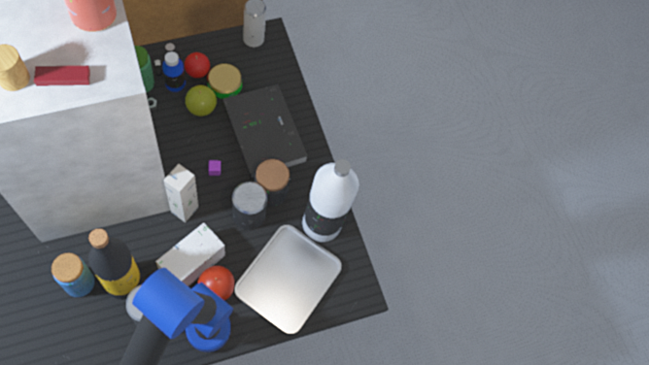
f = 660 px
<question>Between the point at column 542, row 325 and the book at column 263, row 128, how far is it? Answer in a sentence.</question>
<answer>The vector from the book at column 263, row 128 to the point at column 542, row 325 has a length of 1.36 meters.</answer>
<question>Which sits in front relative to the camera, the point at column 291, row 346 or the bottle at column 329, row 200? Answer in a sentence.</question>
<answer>Of the point at column 291, row 346 and the bottle at column 329, row 200, the camera is closer to the bottle at column 329, row 200.</answer>
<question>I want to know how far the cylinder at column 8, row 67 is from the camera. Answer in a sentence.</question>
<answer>The image puts the cylinder at column 8, row 67 at a depth of 0.93 meters.</answer>
